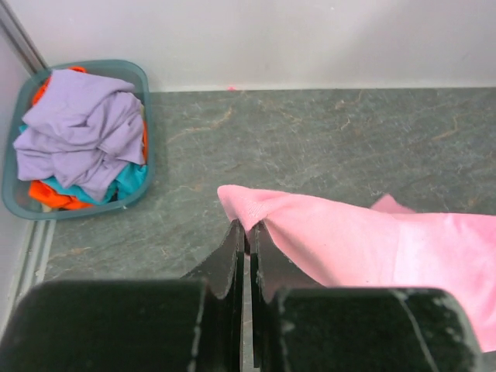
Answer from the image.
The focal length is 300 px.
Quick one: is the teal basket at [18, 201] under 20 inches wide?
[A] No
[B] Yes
[B]
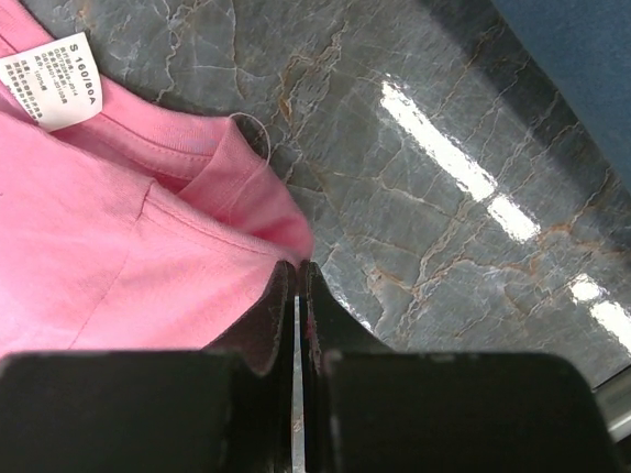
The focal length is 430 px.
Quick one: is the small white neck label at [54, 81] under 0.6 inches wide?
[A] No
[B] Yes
[A]
